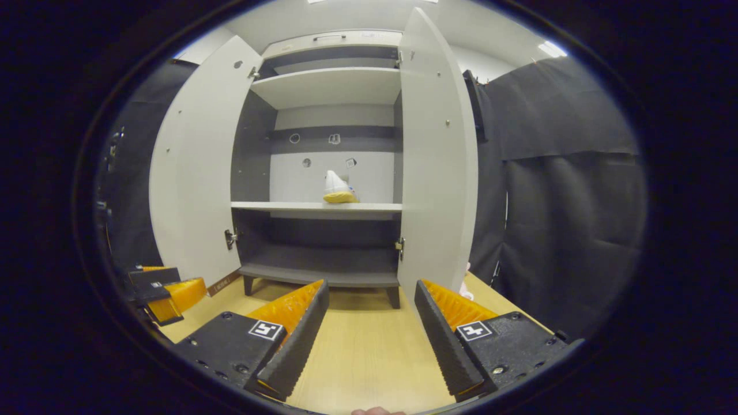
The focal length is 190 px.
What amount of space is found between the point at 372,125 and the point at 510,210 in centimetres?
91.3

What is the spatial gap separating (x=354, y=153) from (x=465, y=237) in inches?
23.45

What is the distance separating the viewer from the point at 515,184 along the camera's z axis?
0.803 m

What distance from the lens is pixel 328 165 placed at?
2.178 ft

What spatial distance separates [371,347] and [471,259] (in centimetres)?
90.7

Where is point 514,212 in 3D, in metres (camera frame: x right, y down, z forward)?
(0.826, 0.005, 0.833)

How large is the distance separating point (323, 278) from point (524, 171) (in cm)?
109.0

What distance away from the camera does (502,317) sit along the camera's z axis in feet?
0.205

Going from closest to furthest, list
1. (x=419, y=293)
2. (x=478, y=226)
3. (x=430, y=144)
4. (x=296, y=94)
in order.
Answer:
(x=419, y=293) < (x=430, y=144) < (x=296, y=94) < (x=478, y=226)

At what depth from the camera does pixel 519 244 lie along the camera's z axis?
0.790 meters

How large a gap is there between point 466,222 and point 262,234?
0.617 metres

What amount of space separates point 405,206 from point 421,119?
7.77 inches

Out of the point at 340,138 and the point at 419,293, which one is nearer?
the point at 419,293

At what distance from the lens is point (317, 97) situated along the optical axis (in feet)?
1.826

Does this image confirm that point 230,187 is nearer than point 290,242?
Yes

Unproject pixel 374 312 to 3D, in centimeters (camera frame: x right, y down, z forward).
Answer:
(0.9, 29.9, 41.6)

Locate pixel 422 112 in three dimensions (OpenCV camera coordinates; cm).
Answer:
(8.4, -18.3, 25.1)

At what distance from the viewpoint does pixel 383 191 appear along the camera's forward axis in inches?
26.93

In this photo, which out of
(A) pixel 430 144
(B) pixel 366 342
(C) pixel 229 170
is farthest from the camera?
(C) pixel 229 170

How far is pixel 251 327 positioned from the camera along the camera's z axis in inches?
2.34

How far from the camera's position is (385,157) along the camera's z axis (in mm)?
666

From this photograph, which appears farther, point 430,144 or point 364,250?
point 364,250

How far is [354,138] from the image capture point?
65.3cm
